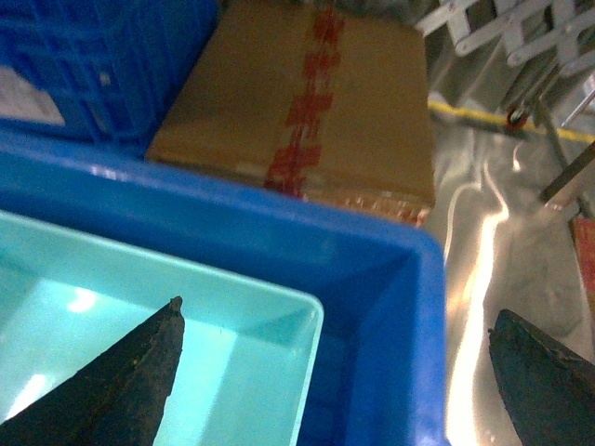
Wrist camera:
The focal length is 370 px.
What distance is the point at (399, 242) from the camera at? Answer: I'd say 9.1 in.
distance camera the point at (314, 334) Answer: 10.0 in from the camera.
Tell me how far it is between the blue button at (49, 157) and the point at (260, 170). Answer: I'd need a view that shows the blue button, and this one doesn't.
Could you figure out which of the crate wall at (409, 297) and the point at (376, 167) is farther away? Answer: Probably the point at (376, 167).
